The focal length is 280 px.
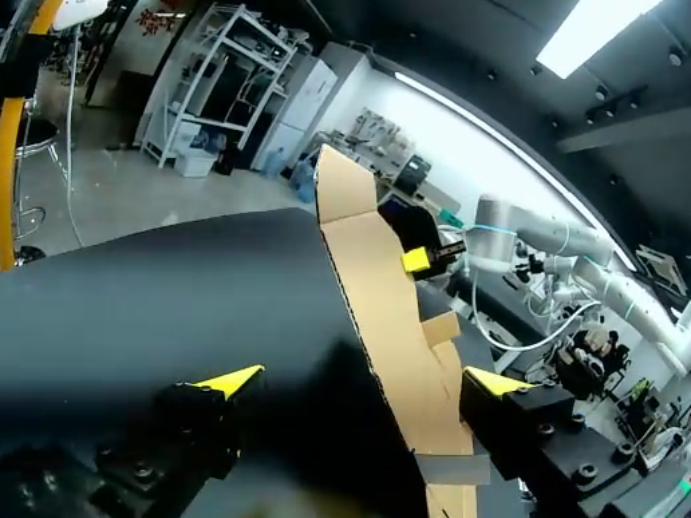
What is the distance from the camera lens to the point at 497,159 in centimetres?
421.6

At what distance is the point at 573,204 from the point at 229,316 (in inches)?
224.77

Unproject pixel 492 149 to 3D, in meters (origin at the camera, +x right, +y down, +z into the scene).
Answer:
(2.523, -1.958, 4.211)

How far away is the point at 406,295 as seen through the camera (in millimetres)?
288

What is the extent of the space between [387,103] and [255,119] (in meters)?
2.585

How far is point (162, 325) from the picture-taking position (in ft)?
0.805

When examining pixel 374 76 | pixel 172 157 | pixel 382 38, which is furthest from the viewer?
pixel 374 76

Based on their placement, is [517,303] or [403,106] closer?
[517,303]

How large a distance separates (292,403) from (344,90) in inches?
199.53

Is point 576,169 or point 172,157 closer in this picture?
point 172,157

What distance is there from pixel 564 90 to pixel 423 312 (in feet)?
12.751

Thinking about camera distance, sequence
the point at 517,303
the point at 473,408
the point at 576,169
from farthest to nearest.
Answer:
the point at 576,169, the point at 517,303, the point at 473,408

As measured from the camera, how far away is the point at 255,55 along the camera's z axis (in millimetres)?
2403

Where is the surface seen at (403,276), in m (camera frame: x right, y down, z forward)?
(0.064, 0.019, 0.306)

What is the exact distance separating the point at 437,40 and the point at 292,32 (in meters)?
2.215

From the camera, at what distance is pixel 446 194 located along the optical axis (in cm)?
455.4

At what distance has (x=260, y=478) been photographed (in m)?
0.168

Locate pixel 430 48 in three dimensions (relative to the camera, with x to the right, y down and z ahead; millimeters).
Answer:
(1353, -3590, 3661)

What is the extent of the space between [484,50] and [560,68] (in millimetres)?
2129

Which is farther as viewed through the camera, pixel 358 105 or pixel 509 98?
pixel 358 105

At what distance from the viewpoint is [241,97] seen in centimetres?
305.0

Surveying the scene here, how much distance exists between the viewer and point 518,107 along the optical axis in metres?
3.513

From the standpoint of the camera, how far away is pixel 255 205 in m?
2.806
